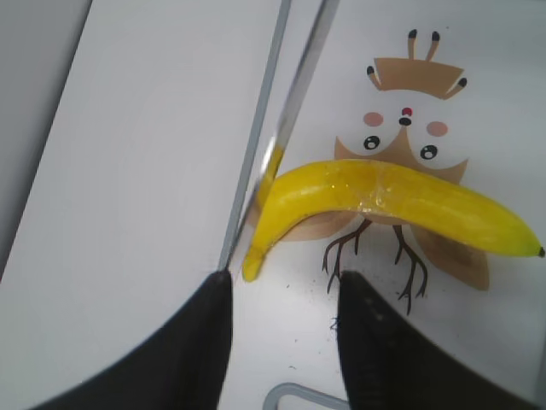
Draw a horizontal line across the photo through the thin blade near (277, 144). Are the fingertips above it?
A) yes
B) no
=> B)
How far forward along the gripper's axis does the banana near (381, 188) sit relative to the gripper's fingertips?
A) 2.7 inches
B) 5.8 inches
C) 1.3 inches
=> B)
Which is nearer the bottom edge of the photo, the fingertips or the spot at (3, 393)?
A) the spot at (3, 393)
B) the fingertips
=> A)
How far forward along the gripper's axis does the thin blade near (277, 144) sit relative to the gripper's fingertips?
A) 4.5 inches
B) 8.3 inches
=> B)
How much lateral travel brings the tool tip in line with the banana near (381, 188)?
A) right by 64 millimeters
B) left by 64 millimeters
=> A)
